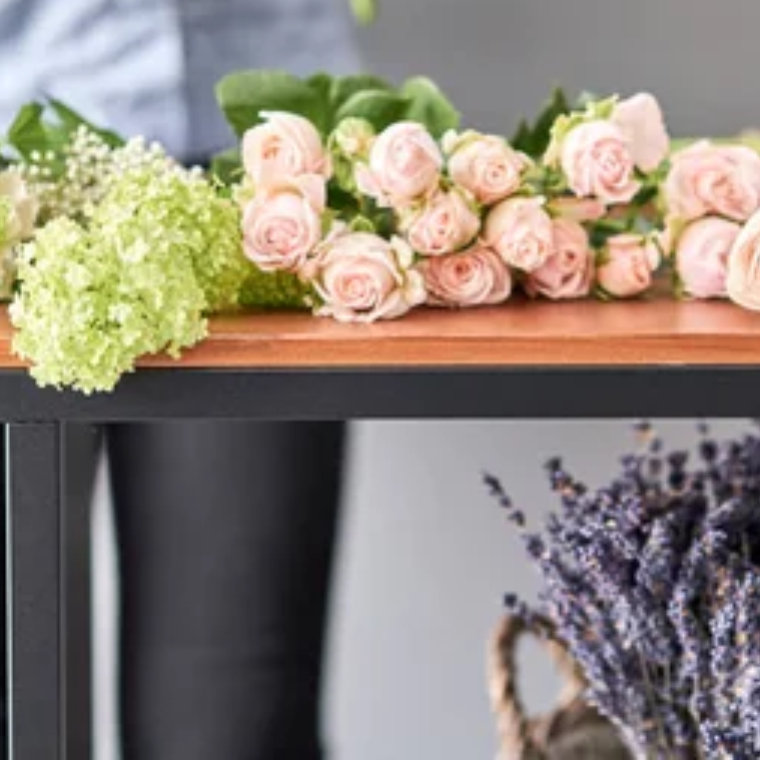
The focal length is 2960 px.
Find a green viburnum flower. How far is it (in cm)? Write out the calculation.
Location: (127, 277)
Endpoints: (25, 358), (226, 199)
Apparent size = √((226 - 25)² + (358 - 199)²) = 256 px
Physical size ≈ 9.2 cm
Distance = focal length × physical size / apparent size = 2960 × 9.2 / 256 = 106.4 cm
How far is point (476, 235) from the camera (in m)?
1.13
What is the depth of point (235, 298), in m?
1.12
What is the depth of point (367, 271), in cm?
110.0
